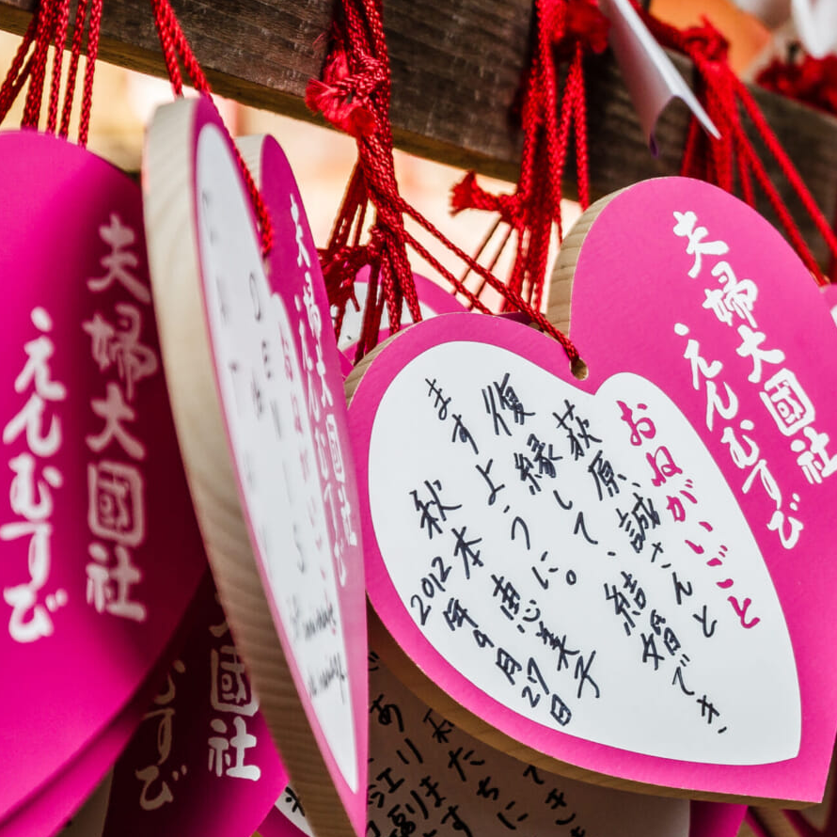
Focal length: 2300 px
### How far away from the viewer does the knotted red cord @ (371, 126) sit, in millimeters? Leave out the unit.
371

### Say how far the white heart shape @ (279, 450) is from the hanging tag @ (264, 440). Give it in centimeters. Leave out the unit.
0.4

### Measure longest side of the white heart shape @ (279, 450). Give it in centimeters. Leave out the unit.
8.5

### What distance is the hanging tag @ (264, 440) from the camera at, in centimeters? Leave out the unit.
28.7

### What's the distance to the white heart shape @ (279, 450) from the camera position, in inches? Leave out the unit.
11.5

